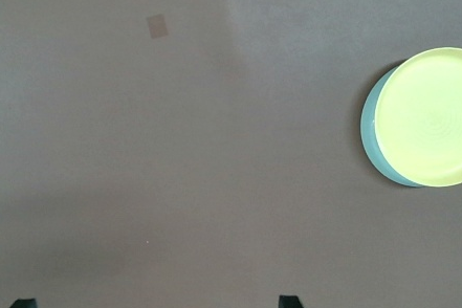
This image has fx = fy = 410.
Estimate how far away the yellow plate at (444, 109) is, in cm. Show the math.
True size ~ 18.6 cm
Edge pixels: (443, 48), (443, 185)
Size in pixels = 185 - 48 = 137 px
Depth = focal length * true size / size in pixels = 410 * 18.6 / 137 = 55.7 cm
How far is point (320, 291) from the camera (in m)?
0.600
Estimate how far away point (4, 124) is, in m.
0.570
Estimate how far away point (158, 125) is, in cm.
57.0
